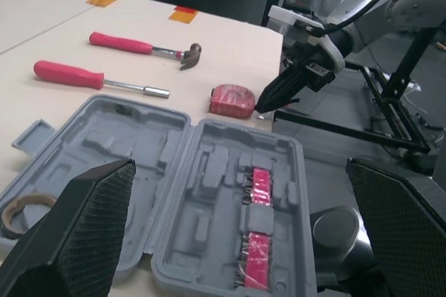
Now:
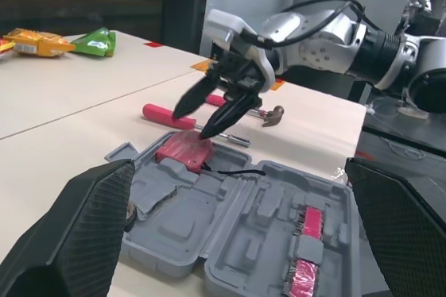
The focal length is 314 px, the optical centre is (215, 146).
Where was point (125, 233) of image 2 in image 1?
hidden
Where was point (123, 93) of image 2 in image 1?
[6, 49]
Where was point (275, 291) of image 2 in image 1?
[229, 271]
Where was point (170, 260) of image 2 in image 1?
hidden
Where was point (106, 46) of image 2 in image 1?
out of view
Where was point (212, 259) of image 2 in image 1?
[159, 252]
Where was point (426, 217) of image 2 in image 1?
on the gripper
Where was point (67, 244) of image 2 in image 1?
on the gripper
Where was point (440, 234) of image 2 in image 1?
on the gripper
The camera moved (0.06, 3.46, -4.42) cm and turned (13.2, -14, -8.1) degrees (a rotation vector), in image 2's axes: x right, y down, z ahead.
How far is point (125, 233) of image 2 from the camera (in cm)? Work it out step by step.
In image 1: hidden, so can't triangulate
Depth by eye ≈ 25.8 cm
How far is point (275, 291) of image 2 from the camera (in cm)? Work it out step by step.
In image 1: (229, 271)
Lens distortion: small
Without the rotation = (229, 271) rotated by (-13.2, 14, 8.1) degrees = (289, 379)
Parallax in y = 379 − 291 = 88 px
Pixels from centre = 379 − 146 = 233 px
Depth = (focal length × move down − pixels from centre × move ahead) / parallax = (314 × 3.46 − 233 × (-4.42)) / 88 = (1086.44 − (-1029.86)) / 88 = 2116.3 / 88 = 24.0 cm
